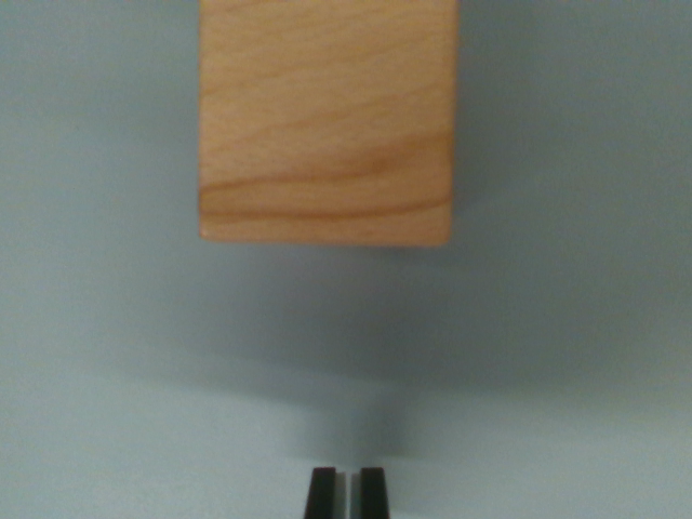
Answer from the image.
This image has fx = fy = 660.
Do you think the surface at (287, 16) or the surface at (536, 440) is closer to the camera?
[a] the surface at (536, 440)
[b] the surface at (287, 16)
b
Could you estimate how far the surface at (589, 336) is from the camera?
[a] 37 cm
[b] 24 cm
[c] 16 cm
c
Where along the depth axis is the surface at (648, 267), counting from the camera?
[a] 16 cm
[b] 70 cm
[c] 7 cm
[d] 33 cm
a
